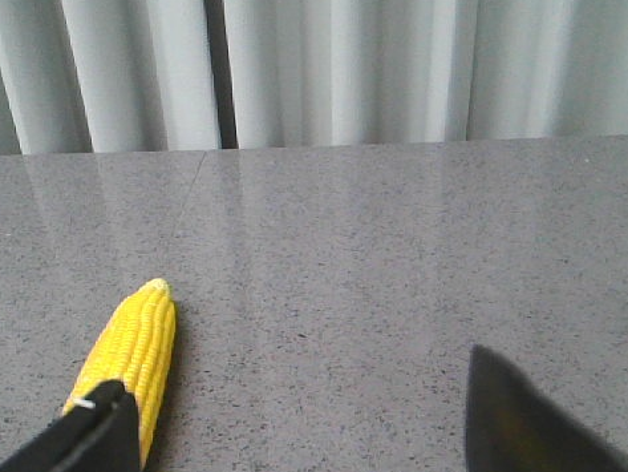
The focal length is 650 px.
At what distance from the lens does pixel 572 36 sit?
0.721 m

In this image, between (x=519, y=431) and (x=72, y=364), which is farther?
(x=72, y=364)

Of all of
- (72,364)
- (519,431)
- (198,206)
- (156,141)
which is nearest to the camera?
(519,431)

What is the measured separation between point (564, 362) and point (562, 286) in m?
0.091

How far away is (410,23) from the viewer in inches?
28.54

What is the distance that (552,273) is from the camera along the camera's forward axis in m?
0.520

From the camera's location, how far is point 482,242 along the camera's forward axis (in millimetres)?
564

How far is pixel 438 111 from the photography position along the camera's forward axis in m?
0.764

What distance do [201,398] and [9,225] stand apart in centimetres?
32.7

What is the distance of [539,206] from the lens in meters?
0.620

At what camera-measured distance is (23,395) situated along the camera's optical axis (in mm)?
410

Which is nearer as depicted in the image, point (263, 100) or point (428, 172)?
point (428, 172)

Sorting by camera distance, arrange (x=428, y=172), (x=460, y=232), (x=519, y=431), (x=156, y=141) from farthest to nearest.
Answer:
(x=156, y=141) → (x=428, y=172) → (x=460, y=232) → (x=519, y=431)

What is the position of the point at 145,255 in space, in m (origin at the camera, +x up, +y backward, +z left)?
(-0.017, -0.565, 0.147)

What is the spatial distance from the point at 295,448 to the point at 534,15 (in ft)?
1.835

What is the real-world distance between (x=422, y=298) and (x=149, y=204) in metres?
0.304

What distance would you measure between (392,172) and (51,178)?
14.68 inches

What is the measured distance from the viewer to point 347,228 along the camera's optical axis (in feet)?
1.956

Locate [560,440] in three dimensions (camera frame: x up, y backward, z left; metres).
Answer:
(-0.027, -0.087, -0.032)

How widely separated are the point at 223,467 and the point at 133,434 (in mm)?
267

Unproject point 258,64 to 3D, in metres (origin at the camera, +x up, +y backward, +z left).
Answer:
(0.195, -0.744, 0.064)

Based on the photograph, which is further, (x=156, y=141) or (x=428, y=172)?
(x=156, y=141)

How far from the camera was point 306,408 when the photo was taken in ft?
1.303
